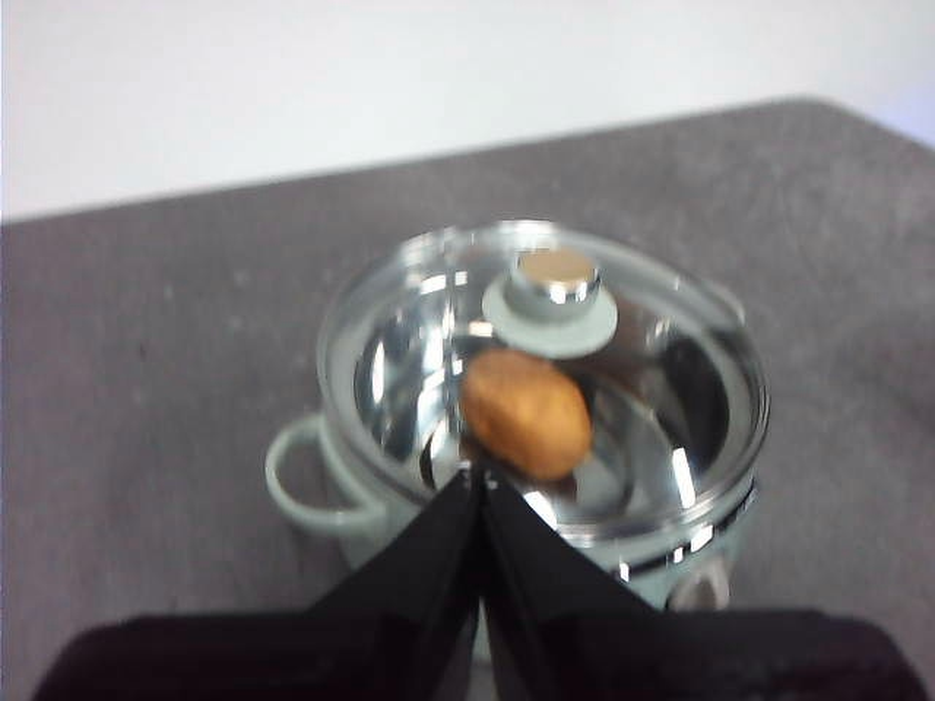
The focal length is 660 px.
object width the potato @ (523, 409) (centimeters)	8.6
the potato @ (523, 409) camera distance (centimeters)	37.1
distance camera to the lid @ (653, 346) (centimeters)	42.4
